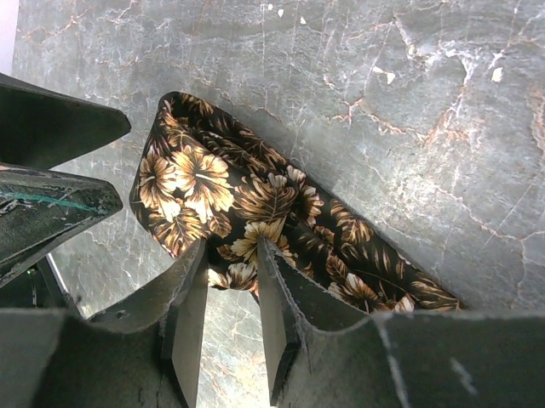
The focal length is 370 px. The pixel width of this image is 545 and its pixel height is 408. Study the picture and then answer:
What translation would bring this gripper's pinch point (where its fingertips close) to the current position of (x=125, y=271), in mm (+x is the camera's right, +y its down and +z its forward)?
(-91, 32, 111)

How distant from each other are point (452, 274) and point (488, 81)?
59 mm

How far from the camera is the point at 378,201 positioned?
13.7 centimetres

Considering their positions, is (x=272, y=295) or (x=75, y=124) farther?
(x=75, y=124)

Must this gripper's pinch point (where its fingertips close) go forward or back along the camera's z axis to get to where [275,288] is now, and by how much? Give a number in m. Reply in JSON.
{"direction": "back", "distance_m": 0.055}

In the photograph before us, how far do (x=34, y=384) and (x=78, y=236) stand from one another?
323 millimetres

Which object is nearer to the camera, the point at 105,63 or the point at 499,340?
the point at 499,340

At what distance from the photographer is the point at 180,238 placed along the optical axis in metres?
0.15

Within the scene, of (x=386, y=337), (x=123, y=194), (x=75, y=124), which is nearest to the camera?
(x=386, y=337)

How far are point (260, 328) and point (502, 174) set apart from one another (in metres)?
0.12

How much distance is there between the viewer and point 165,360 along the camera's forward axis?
0.201 feet

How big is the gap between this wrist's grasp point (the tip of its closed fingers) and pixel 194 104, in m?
0.07

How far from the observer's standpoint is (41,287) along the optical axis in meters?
0.35

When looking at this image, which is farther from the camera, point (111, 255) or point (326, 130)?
point (111, 255)

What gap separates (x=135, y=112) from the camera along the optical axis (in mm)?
240

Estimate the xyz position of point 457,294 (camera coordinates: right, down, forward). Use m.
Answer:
(0.058, 0.029, 0.122)

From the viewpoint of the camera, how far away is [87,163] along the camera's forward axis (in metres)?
0.29

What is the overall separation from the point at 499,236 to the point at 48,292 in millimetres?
376

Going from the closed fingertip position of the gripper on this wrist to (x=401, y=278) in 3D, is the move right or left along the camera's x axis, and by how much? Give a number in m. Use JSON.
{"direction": "right", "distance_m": 0.059}

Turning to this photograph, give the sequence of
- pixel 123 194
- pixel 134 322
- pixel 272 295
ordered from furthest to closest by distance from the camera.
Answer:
pixel 123 194 > pixel 272 295 > pixel 134 322

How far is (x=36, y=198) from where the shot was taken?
5.00 inches

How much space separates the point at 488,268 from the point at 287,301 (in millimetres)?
68

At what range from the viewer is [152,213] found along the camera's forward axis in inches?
6.09

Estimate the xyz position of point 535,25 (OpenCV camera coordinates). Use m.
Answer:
(0.070, -0.048, 0.107)

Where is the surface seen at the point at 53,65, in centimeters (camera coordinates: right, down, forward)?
(-21.1, -13.4, 33.3)

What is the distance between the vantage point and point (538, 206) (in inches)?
4.25

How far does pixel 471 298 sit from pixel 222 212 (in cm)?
8.6
